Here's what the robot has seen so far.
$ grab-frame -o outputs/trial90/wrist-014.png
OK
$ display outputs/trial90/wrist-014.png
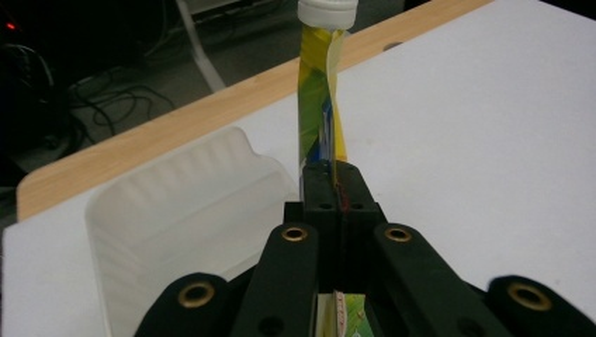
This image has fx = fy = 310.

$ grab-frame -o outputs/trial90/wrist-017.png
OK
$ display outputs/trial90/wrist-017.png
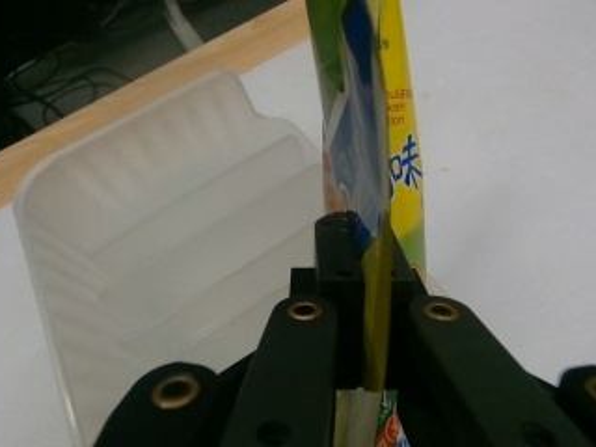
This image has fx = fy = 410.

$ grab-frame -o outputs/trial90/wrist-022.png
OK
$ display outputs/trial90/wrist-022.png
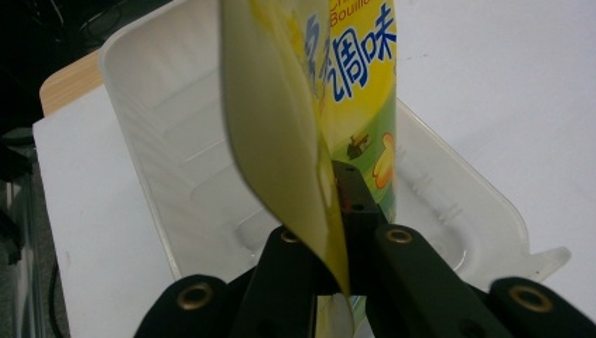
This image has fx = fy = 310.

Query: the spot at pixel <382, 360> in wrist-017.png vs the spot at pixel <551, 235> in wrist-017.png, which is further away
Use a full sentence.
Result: Ranking the spot at pixel <382, 360> in wrist-017.png and the spot at pixel <551, 235> in wrist-017.png by depth, the farther comes out as the spot at pixel <551, 235> in wrist-017.png.
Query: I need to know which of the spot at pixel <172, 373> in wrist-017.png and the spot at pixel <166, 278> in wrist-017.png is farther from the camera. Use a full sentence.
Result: Comparing the spot at pixel <166, 278> in wrist-017.png and the spot at pixel <172, 373> in wrist-017.png, the more distant object is the spot at pixel <166, 278> in wrist-017.png.
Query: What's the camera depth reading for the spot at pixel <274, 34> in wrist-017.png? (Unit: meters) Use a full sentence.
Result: Seen from the camera, the spot at pixel <274, 34> in wrist-017.png lies at a depth of 0.40m.
